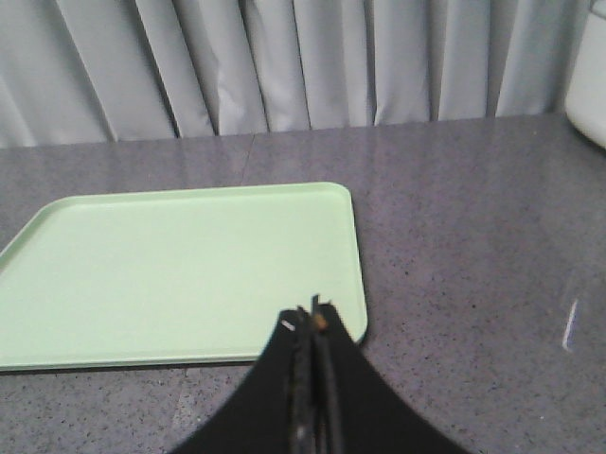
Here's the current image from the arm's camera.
**Which sits closer to the camera, the spot at (347, 201) or the spot at (494, 50), in this frame?**
The spot at (347, 201).

**Which of the spot at (583, 235) and the spot at (20, 222) is at the front, depth-wise?**
The spot at (583, 235).

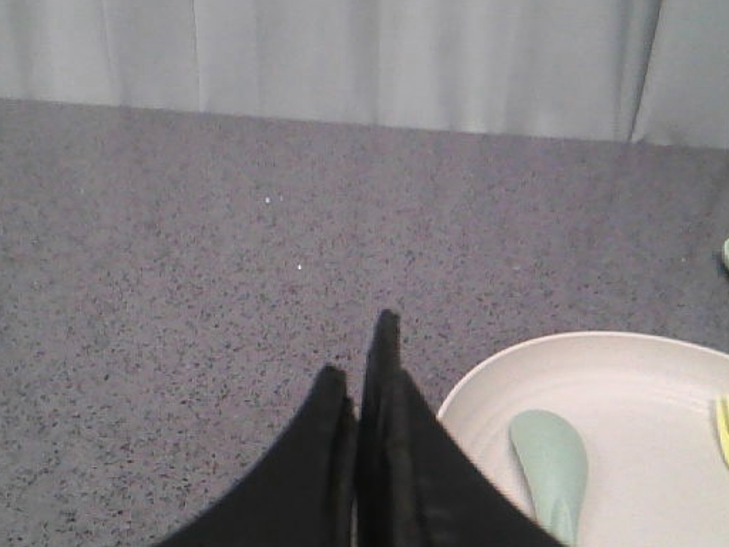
**Which sits closer to the camera, the spot at (178, 194) or the spot at (305, 287), in this frame?**
The spot at (305, 287).

**Which of the spot at (292, 540) and the spot at (383, 363) is at the front, depth-wise?**
The spot at (292, 540).

